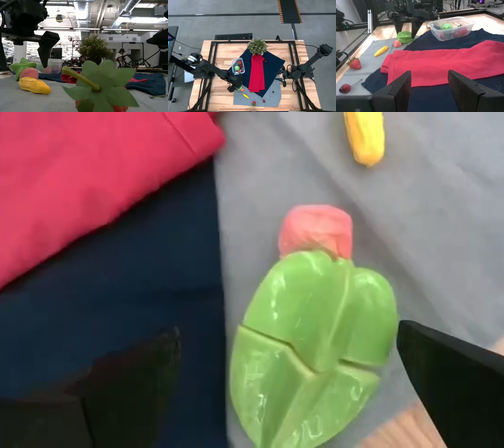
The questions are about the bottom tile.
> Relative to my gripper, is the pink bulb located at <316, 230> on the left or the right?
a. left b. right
b. right
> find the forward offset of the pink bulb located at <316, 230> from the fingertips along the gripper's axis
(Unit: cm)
2.5 cm
